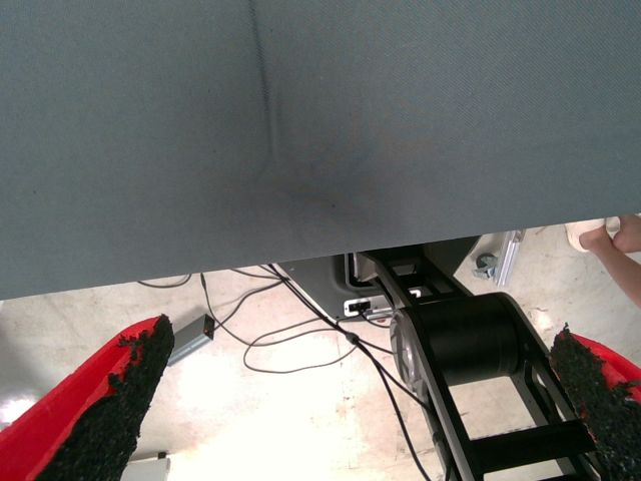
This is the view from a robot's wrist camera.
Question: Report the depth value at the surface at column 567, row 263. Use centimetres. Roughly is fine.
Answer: The depth is 143 cm.

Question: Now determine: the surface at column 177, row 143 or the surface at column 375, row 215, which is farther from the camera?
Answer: I think the surface at column 375, row 215.

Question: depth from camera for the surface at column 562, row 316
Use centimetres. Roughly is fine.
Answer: Approximately 160 cm.

